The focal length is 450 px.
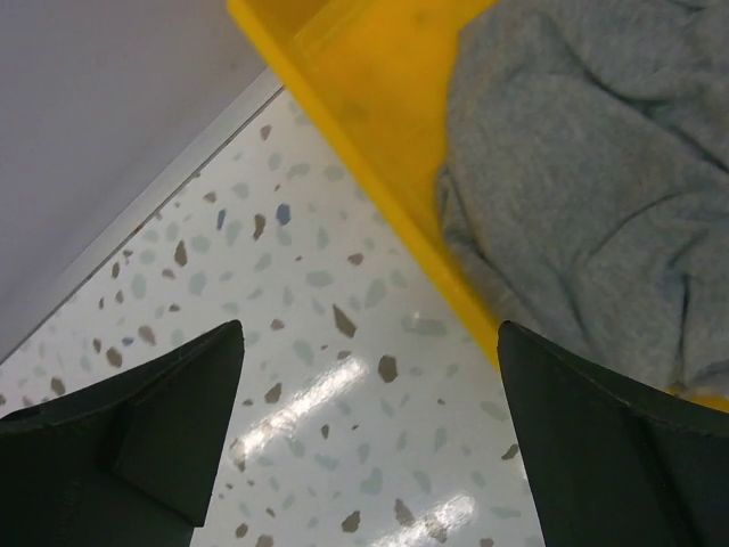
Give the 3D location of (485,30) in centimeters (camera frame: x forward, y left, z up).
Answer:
(26.1, -6.6, 14.7)

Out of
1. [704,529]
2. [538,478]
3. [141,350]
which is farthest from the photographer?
[141,350]

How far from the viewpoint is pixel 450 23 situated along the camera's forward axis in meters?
0.292

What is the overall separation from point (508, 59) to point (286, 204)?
176 millimetres

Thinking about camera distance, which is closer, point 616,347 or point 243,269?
point 616,347

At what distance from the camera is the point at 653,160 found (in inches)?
8.67

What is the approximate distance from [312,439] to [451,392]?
4.29 inches

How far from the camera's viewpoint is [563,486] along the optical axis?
0.100 metres

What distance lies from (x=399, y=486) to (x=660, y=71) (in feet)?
0.949

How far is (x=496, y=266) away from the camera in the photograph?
26.0cm

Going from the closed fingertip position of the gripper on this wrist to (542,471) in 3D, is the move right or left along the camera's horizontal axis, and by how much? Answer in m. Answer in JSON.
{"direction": "right", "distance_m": 0.044}

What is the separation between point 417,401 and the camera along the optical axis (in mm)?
306

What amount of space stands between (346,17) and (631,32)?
183 mm

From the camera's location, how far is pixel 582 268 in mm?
246

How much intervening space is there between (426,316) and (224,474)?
0.204 meters

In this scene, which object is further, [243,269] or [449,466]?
[243,269]

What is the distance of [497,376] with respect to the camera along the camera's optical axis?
291mm

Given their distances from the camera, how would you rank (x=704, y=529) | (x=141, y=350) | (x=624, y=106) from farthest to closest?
(x=141, y=350) > (x=624, y=106) > (x=704, y=529)

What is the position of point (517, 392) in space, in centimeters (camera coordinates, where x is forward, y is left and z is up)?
(13.1, -4.2, -3.3)

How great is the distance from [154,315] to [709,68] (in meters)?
0.392

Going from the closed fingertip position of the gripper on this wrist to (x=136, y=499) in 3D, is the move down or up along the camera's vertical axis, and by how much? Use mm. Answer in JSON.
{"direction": "down", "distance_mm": 23}

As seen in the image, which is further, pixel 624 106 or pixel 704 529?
pixel 624 106

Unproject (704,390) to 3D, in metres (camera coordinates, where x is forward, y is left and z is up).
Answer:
(0.224, -0.168, -0.056)

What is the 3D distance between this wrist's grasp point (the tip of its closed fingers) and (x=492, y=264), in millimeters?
134

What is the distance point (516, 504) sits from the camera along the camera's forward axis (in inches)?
11.34

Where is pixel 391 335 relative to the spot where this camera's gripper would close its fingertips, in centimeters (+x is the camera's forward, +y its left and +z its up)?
(16.1, -1.4, -2.0)

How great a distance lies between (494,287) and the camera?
0.829 ft
